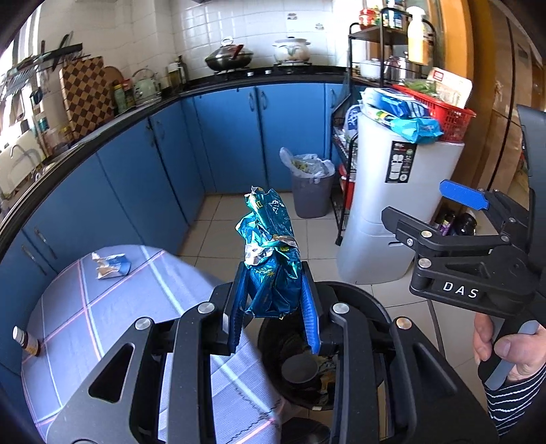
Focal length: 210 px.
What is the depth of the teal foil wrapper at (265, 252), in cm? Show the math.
Physical size ≈ 2.9 cm
Opposite edges: (245, 254), (298, 250)
Apparent size = sqrt((298 - 245)^2 + (254 - 250)^2) = 53 px
Depth = focal length * physical size / apparent size = 210 * 2.9 / 53 = 11.5 cm
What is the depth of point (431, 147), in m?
0.430
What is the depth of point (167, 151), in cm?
95.5
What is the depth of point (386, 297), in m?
0.824
